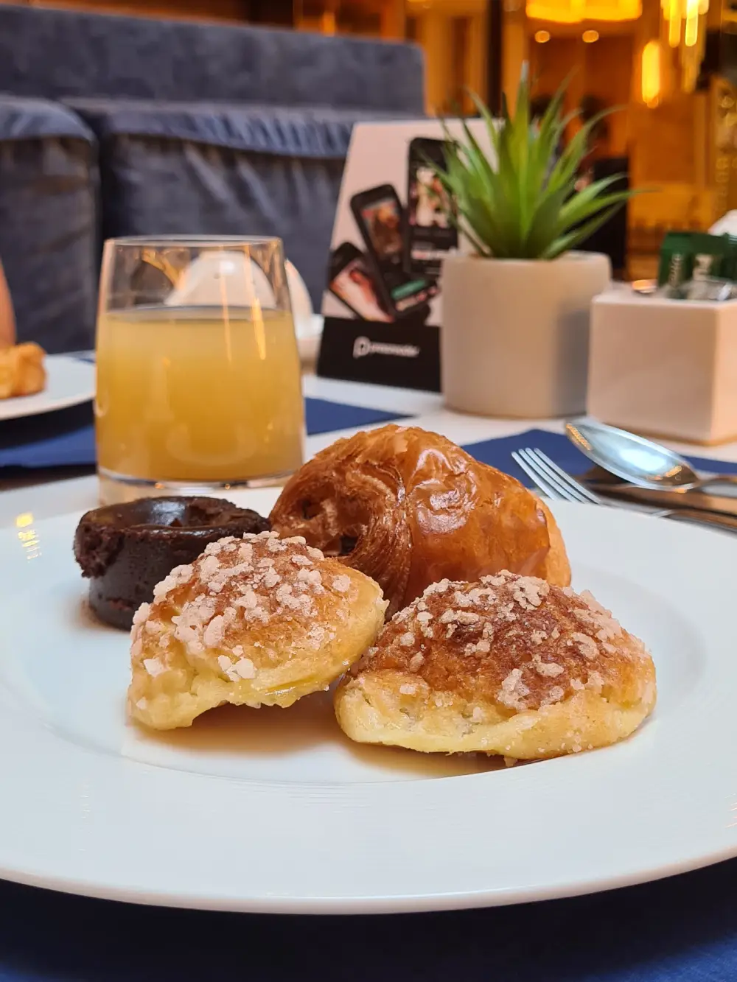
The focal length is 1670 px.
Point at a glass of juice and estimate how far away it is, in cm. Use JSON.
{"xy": [196, 366], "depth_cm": 59.3}
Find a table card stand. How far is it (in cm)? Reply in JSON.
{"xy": [390, 257], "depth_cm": 82.9}
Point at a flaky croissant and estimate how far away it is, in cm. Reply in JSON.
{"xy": [418, 513], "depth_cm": 49.5}
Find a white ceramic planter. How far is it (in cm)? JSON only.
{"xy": [519, 333], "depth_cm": 73.1}
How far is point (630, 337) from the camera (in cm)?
70.9
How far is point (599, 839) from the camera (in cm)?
37.8
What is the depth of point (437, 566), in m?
0.491
